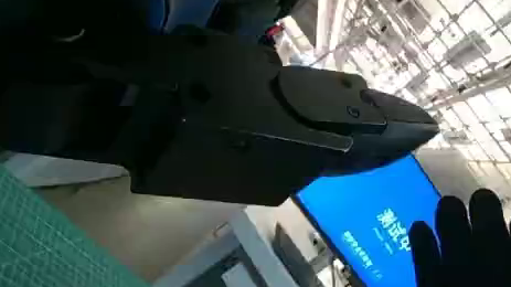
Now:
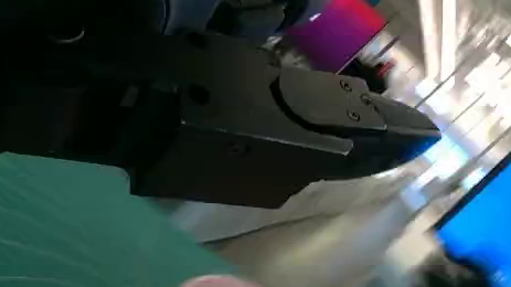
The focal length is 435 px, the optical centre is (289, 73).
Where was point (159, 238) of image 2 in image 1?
out of view
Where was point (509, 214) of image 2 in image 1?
[364, 183]
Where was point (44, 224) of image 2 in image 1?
out of view
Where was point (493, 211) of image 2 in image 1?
[351, 179]
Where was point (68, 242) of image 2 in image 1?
out of view
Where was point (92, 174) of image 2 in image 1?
out of view
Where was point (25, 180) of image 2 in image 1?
out of view
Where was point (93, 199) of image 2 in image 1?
out of view
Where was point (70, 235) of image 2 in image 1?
out of view
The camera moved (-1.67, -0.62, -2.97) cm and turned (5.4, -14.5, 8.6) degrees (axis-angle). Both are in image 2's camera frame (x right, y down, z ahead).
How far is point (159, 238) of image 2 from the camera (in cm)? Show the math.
Match in image 1: out of view, so can't triangulate
Depth by eye ≈ 43.8 cm
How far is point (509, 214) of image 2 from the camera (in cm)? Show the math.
Match in image 1: (364, 183)
Lens distortion: small
Without the rotation = (364, 183) rotated by (-5.4, 14.5, -8.6) degrees = (511, 217)
Parallax in y = 217 - 214 = 3 px, too small to triangulate
Depth by eye ≈ 108.4 cm
